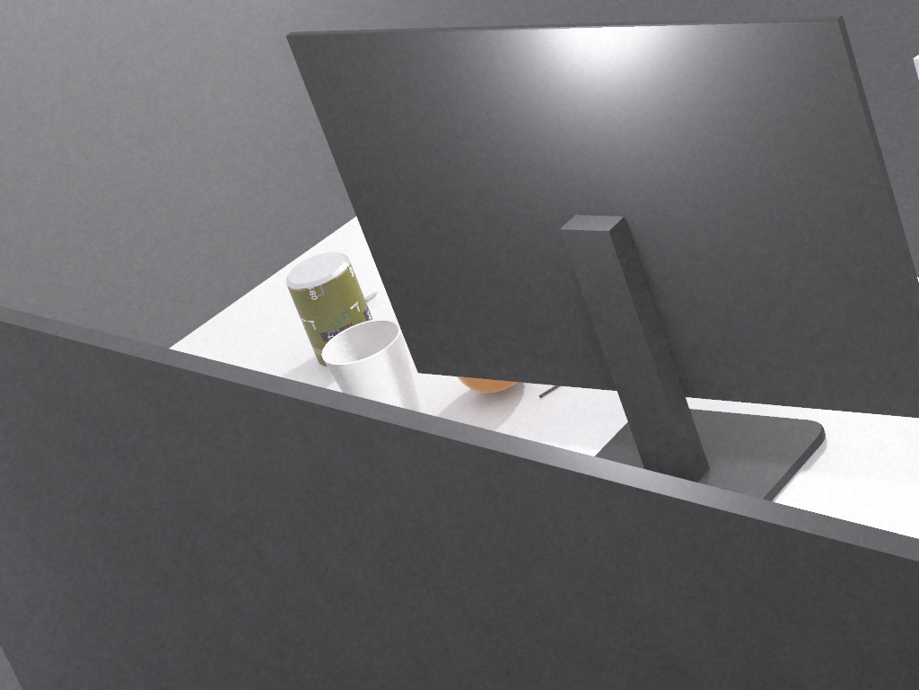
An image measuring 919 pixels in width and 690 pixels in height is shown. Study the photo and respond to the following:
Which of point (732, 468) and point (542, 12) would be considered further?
point (542, 12)

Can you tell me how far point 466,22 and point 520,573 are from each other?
3.758 metres

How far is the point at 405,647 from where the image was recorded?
221.3 centimetres

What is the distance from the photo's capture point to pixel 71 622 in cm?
275.8

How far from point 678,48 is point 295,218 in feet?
9.610

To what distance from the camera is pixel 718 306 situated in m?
2.267

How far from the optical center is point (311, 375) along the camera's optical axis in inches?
112.39

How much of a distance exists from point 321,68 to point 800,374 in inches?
20.95

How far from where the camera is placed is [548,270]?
2.374 meters

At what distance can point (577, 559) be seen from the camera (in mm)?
1924

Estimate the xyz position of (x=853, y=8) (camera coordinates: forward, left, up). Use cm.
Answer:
(500.1, -76.0, 64.9)

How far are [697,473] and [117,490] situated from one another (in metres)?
0.555

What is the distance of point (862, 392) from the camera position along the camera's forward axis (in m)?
2.219

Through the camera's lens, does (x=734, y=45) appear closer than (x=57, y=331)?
Yes

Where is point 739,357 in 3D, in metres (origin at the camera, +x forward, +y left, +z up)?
(2.286, -0.248, -0.011)

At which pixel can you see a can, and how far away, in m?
(327, 297), 2.802 m

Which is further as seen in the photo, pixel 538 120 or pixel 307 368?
pixel 307 368

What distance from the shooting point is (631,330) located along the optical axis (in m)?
2.311
